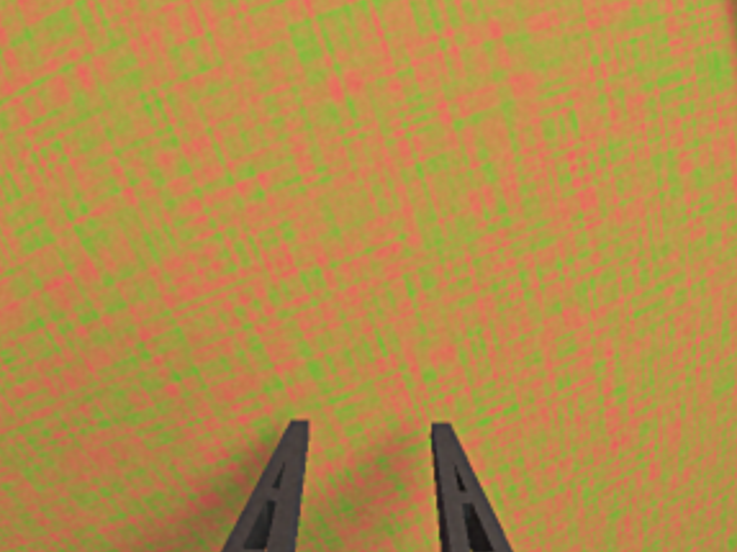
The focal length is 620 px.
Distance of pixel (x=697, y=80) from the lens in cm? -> 13.8 centimetres
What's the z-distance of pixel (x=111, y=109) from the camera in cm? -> 11.2 centimetres
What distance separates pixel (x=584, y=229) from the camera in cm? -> 14.8 centimetres
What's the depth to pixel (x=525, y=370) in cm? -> 16.1 centimetres
